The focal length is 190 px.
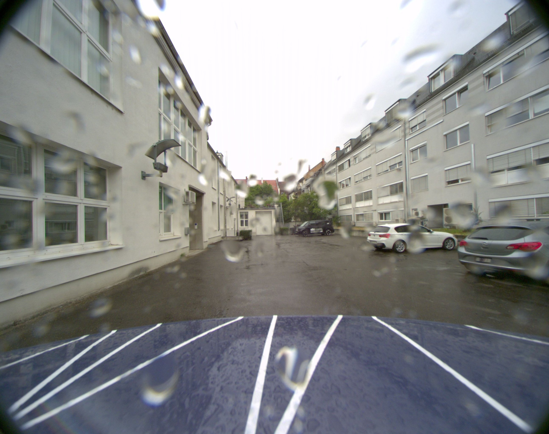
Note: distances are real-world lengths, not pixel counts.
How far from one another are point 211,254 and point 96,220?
5.96 m

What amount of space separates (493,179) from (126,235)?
2124 centimetres

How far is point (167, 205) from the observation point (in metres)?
8.64

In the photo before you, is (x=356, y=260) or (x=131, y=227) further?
(x=356, y=260)

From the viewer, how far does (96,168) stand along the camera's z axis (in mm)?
4771

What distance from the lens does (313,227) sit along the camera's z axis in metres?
23.0

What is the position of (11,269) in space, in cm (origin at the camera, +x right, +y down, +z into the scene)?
(-438, 84, 320)

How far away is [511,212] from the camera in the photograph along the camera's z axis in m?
12.5

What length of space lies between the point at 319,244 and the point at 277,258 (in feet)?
21.8

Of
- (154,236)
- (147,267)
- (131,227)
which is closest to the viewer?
(131,227)

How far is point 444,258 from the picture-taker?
8.60m

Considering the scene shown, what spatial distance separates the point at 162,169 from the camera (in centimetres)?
728

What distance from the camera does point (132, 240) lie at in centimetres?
563

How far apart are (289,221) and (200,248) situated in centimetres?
2962

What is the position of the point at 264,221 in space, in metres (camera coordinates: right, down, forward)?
(-1.76, 0.41, 29.60)

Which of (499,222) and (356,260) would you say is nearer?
(356,260)

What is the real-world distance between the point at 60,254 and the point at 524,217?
2149cm

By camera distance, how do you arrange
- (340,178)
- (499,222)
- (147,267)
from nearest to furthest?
(147,267), (499,222), (340,178)

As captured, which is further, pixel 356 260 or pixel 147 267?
pixel 356 260

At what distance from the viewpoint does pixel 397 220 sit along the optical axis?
21.4 metres

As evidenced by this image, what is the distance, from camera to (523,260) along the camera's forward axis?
4335mm

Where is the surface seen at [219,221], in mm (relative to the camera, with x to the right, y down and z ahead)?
(-5144, 253, 17647)

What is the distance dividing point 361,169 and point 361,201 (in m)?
4.85
